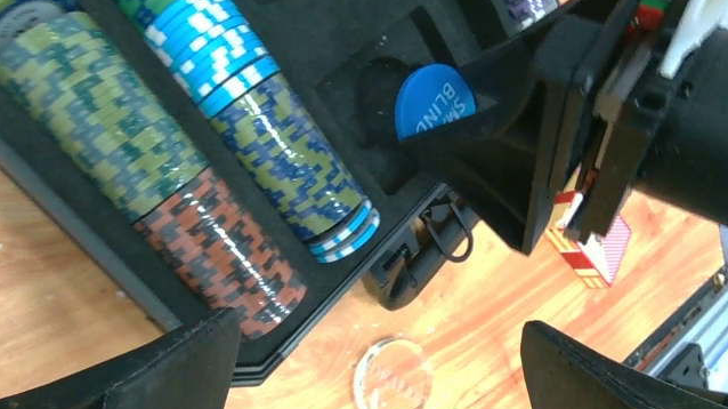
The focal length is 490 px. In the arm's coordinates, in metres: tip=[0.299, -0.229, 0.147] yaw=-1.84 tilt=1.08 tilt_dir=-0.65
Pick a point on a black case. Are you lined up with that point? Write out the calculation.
Black case: at (330, 29)
Where the gripper would land if it went straight down: (283, 319)
Offset right in the picture ≈ 0.021 m
Offset up in the picture ≈ 0.139 m
Picture right, in the arm's axes = (cos(yaw), sin(yaw)) = (cos(-1.84), sin(-1.84)) = (-0.266, -0.964)
Picture up, in the arm's axes = (-sin(yaw), cos(yaw)) = (0.964, -0.266)
Move = offset right · picture right + offset up · picture up = 0.021 · (-0.266, -0.964) + 0.139 · (0.964, -0.266) = (0.128, -0.057) m
Goal = tip + move = (0.299, -0.229) + (0.128, -0.057) = (0.427, -0.286) m
Distance to move = √(0.128² + (-0.057)²) = 0.140 m
Lined up (within 0.02 m)? 0.140 ≥ 0.02, so no
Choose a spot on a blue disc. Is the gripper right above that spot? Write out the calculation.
Blue disc: at (434, 101)
Where the gripper would land if it went straight down: (283, 319)
Offset right in the picture ≈ 0.069 m
Offset up in the picture ≈ 0.107 m
Picture right, in the arm's axes = (cos(yaw), sin(yaw)) = (cos(-1.84), sin(-1.84)) = (-0.266, -0.964)
Picture up, in the arm's axes = (-sin(yaw), cos(yaw)) = (0.964, -0.266)
Move = offset right · picture right + offset up · picture up = 0.069 · (-0.266, -0.964) + 0.107 · (0.964, -0.266) = (0.085, -0.095) m
Goal = tip + move = (0.299, -0.229) + (0.085, -0.095) = (0.384, -0.324) m
Distance to move = √(0.085² + (-0.095)²) = 0.127 m
Lined up (within 0.02 m)? 0.127 ≥ 0.02, so no
